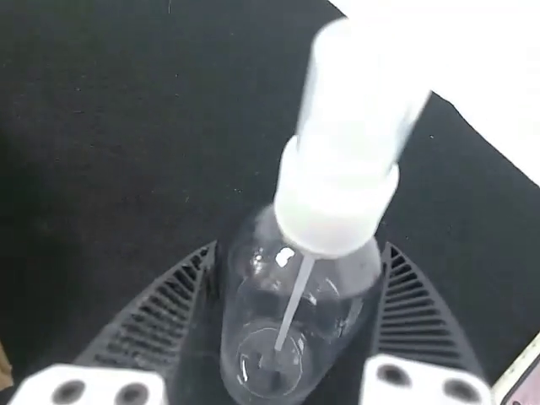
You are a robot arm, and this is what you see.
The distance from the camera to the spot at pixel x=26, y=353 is 14.9 cm.
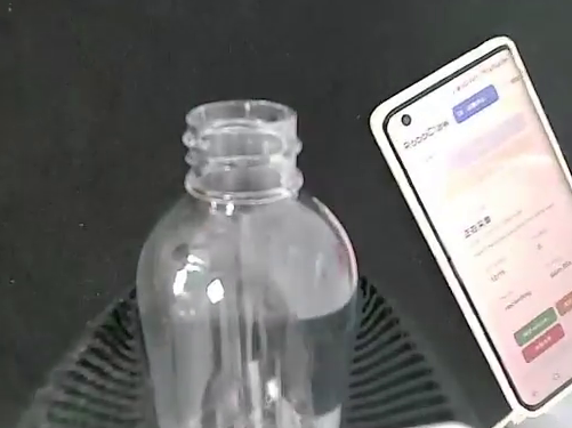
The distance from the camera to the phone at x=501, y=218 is 22.4 cm.
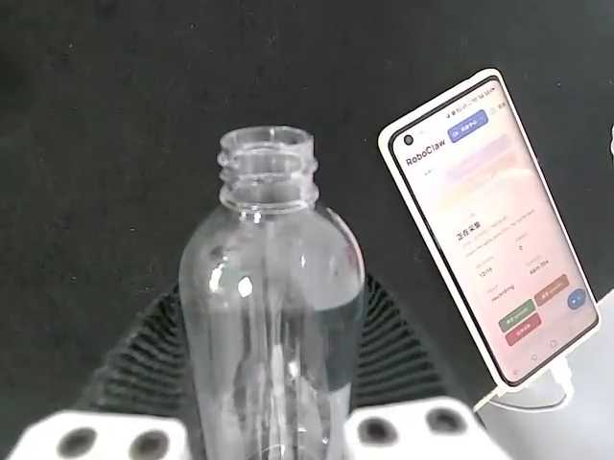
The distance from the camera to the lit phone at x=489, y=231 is 22.1 cm.
